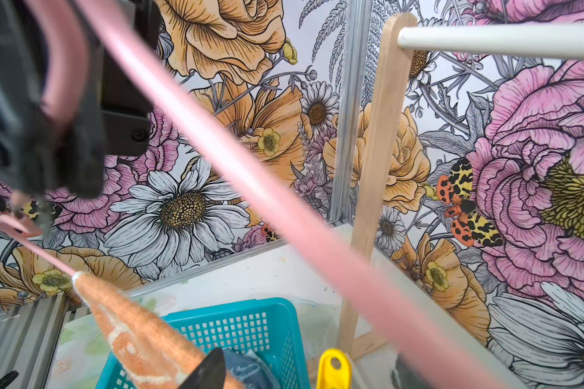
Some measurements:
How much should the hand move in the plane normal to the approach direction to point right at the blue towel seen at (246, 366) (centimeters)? 10.6 cm to the left; 28.3 cm down
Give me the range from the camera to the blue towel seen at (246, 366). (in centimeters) approximately 38.7 cm
